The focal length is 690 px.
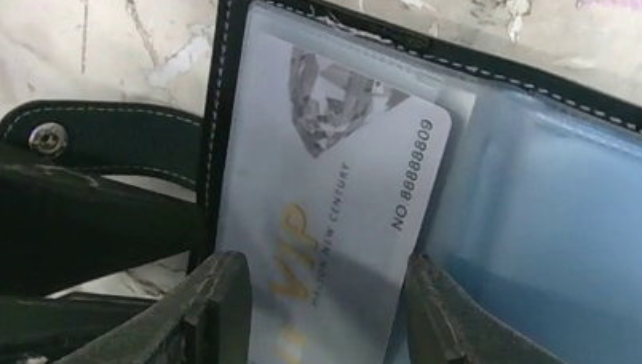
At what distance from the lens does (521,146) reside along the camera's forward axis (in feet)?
0.422

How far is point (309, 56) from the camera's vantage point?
151 millimetres

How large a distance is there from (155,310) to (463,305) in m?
0.048

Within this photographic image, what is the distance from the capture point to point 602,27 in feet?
0.426

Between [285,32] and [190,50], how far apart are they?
1.76 inches

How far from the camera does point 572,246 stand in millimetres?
127

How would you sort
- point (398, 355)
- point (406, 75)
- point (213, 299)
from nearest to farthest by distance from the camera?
point (213, 299), point (406, 75), point (398, 355)

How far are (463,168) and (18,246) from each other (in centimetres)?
10.8

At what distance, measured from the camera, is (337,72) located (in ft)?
0.483

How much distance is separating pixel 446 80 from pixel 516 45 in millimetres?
18

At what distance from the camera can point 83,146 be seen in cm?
18.0

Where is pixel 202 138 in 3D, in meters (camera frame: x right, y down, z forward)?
(-0.030, -0.011, 0.178)

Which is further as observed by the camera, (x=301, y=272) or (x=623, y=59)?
(x=301, y=272)

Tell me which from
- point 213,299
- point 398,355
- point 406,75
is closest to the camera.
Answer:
point 213,299

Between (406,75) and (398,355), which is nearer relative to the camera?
(406,75)

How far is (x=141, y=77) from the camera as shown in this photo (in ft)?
0.658

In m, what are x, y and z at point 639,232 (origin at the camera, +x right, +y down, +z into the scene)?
(0.056, 0.009, 0.120)

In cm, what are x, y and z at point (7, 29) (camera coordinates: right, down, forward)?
(-10.2, -5.0, 23.0)

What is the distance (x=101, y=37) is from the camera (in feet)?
0.676

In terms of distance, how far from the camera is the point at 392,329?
159mm

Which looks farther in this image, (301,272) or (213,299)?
(301,272)

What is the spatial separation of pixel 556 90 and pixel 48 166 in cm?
11.6

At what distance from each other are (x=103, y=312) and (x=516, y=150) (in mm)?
89
